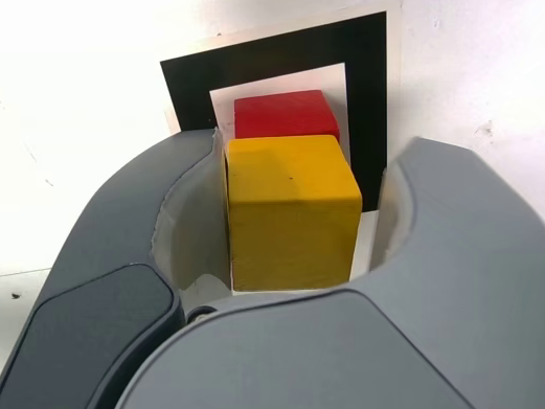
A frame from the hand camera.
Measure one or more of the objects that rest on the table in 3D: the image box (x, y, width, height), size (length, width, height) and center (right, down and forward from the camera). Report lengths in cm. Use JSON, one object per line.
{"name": "red block", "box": [234, 90, 106, 51], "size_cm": [3.9, 0.5, 3.9], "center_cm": [0.4, -3.9, 17.0]}

